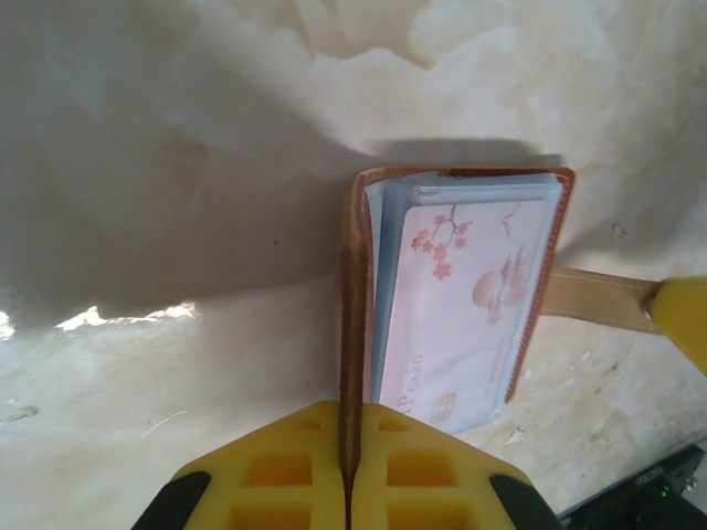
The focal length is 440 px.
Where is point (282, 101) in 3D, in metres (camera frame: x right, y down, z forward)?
(-0.015, -0.040, 0.103)

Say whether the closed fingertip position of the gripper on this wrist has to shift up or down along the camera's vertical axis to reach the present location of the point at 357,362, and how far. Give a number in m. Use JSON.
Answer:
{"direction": "up", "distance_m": 0.018}

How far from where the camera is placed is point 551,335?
0.680 feet

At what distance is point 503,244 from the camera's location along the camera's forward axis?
0.438 ft

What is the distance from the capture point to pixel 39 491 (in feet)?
0.37

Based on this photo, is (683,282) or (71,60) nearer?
(71,60)

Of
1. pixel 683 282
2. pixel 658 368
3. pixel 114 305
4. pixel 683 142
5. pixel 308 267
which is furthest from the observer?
pixel 658 368

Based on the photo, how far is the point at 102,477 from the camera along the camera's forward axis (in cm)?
12.0

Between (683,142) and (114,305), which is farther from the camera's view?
(683,142)

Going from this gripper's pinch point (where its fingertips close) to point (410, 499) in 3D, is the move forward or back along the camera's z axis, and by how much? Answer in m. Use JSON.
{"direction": "back", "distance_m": 0.035}

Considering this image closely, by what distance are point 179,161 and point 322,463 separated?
0.232ft

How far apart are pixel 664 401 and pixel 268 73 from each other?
1.238ft

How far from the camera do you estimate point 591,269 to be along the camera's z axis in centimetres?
20.1

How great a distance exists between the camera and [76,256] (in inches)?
3.74

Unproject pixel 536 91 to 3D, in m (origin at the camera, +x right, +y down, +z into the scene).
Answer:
(0.062, -0.058, 0.141)

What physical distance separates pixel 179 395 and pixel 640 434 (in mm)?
356

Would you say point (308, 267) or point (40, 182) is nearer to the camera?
point (40, 182)

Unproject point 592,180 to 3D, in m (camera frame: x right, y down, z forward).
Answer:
(0.100, -0.036, 0.175)

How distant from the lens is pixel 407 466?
72 mm

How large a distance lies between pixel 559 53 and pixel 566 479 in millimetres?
274

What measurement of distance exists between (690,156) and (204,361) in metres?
0.23

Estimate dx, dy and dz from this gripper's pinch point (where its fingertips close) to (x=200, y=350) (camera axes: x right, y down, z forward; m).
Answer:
(-0.041, -0.012, 0.025)

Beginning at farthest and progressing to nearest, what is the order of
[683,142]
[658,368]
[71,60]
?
[658,368] > [683,142] > [71,60]

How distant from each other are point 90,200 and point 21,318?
3.1 centimetres

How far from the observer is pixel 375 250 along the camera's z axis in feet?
0.40

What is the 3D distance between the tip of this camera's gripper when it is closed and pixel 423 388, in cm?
5.6

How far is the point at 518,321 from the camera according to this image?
0.505 feet
